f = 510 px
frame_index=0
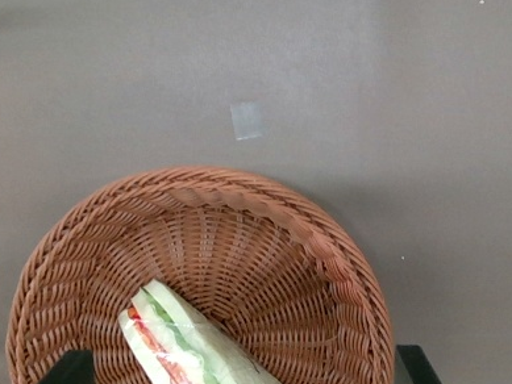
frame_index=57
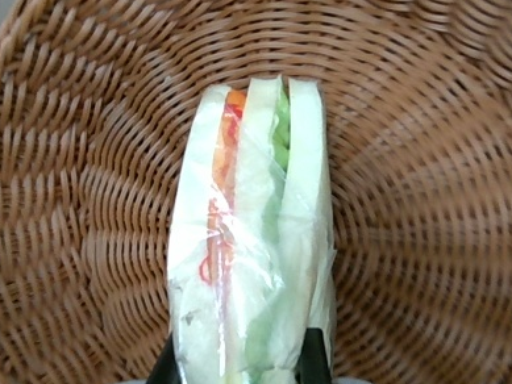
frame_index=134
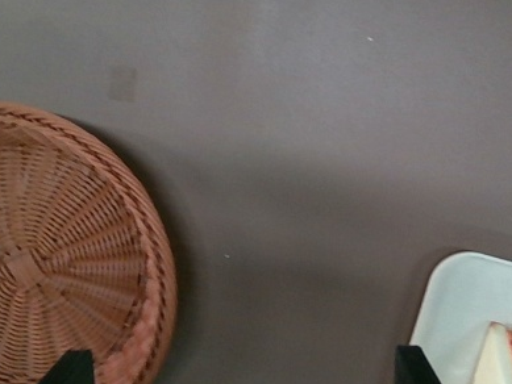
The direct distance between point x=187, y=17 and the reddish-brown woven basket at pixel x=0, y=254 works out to 27 cm.
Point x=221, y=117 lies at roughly 44 cm from the camera.
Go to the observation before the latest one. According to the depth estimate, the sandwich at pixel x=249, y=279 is 15 cm from the camera.
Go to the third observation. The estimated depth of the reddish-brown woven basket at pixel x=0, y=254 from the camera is 48 cm.
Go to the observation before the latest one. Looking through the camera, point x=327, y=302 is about 17 cm away.
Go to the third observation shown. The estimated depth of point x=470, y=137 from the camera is 41 cm.
